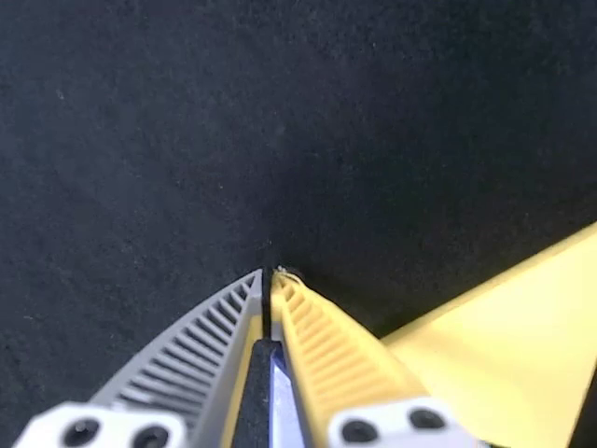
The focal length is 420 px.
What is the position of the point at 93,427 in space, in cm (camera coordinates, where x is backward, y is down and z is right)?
(-7.1, 3.5, -3.2)

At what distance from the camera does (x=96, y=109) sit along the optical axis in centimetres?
13.4

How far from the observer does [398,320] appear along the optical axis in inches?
4.89

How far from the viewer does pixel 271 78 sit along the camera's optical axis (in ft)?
0.40

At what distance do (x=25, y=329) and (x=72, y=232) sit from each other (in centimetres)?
3.9

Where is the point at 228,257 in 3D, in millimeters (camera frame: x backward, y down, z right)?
(-131, 12, -19)

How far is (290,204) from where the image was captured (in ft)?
0.41

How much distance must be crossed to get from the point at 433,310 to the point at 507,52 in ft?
0.24

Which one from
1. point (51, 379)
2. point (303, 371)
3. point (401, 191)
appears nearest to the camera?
point (303, 371)

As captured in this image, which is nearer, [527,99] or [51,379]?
[527,99]

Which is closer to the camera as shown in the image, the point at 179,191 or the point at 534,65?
the point at 534,65

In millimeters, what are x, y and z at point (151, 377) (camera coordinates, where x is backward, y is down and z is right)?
(-85, 32, -27)

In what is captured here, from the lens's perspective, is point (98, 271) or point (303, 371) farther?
point (98, 271)

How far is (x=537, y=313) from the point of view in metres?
0.10

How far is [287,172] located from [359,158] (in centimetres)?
2.1

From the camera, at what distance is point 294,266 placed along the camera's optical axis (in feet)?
0.42

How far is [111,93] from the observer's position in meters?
0.13

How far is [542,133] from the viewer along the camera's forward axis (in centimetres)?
11.1

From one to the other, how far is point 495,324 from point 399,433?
0.05 meters

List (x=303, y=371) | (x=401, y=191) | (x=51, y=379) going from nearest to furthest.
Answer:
1. (x=303, y=371)
2. (x=401, y=191)
3. (x=51, y=379)

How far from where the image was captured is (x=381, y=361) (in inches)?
3.59

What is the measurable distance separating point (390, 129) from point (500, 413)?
0.261 ft

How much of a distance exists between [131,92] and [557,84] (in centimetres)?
11.9
